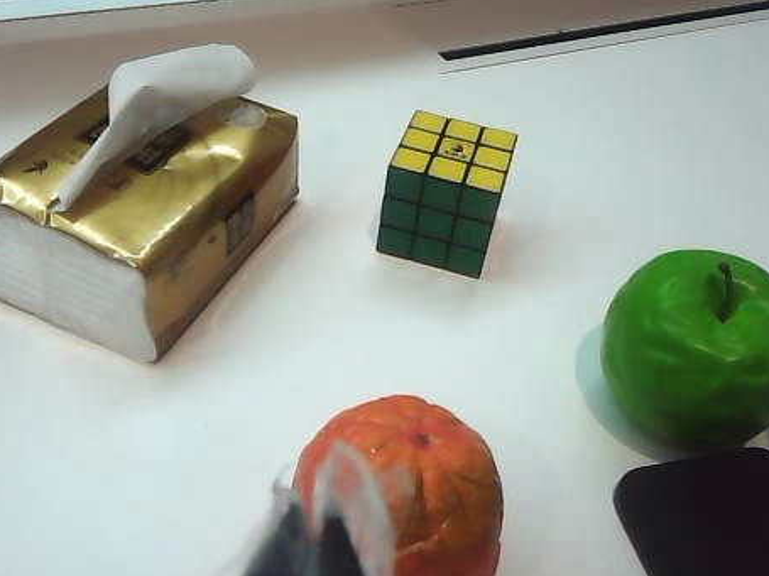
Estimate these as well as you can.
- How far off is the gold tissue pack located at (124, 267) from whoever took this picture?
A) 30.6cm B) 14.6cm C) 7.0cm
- A
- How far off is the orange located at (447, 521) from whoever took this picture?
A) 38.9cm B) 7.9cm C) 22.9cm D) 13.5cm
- C
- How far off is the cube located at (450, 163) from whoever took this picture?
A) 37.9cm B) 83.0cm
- A
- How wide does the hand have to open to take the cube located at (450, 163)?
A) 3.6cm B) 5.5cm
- B
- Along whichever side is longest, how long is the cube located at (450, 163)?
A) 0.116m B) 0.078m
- B
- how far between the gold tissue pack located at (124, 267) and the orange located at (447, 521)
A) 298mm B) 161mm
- B
